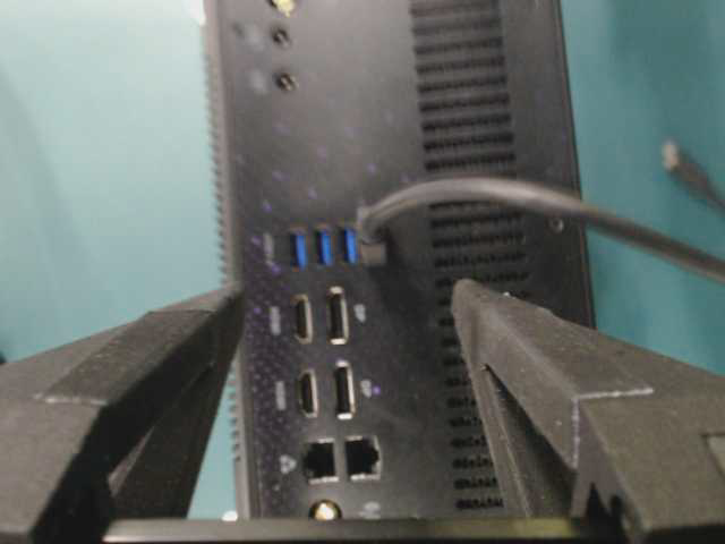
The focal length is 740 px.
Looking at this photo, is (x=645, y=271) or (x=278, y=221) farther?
(x=645, y=271)

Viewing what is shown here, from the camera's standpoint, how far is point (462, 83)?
0.259 metres

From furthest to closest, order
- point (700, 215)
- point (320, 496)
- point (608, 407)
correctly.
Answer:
point (700, 215) → point (320, 496) → point (608, 407)

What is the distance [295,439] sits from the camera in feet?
0.821

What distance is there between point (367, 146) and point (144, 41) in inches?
10.63

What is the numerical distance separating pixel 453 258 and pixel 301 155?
6.4cm

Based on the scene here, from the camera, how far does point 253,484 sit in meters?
0.250

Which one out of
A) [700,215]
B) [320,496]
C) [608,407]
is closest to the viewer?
[608,407]

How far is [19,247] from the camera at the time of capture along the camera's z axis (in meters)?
0.466

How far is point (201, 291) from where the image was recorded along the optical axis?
0.457 meters

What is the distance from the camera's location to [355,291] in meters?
0.254

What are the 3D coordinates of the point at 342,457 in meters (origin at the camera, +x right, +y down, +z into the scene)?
(-0.005, 0.059, 0.249)

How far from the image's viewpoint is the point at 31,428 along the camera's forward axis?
83mm

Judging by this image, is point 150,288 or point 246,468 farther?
point 150,288

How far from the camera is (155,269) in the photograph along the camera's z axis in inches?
18.08

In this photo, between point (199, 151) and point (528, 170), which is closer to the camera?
point (528, 170)

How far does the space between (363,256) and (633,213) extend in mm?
249

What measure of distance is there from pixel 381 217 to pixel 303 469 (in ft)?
0.294

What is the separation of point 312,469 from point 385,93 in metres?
0.133

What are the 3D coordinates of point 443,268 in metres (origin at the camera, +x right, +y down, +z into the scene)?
(0.029, -0.005, 0.254)

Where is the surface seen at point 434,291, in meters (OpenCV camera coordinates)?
(0.026, 0.003, 0.252)

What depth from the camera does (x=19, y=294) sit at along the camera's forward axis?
46.5 centimetres

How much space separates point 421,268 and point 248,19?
0.108m
